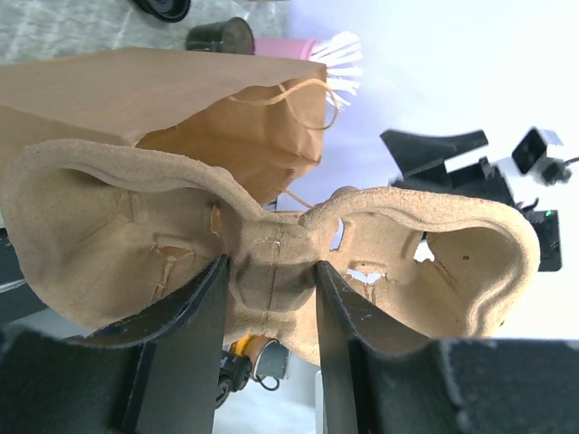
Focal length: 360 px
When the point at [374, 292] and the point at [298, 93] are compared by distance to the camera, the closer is the point at [374, 292].
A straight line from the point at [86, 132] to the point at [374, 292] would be 19.0 centimetres long.
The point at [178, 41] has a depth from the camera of 58.5 centimetres.
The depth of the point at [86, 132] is 21.0 centimetres.
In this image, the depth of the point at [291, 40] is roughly 69.8 centimetres.
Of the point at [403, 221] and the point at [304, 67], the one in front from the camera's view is the point at [403, 221].
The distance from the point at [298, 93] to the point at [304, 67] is 4.2 centimetres.
